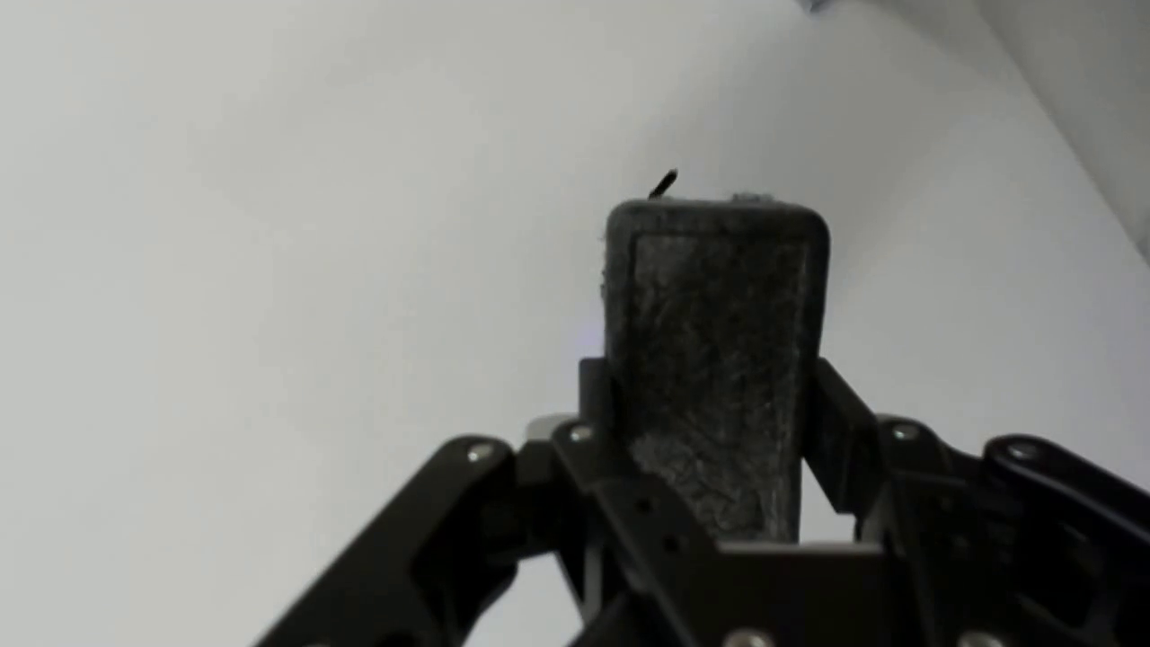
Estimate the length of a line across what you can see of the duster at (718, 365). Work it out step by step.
Real size ≈ 4.6 cm
Edge pixels: (605, 355), (806, 374)
Size in the image = √((806 - 605)² + (374 - 355)²) = 202 px
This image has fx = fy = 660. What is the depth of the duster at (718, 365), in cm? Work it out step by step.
Depth = focal length · real size / size in the image = 660 · 4.6 / 202 = 15.0 cm
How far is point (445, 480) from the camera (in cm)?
10.8
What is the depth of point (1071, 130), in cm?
41.1
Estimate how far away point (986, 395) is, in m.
0.361
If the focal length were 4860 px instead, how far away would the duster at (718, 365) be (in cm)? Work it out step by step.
Depth = focal length · real size / size in the image = 4860 · 4.6 / 202 = 110.7 cm
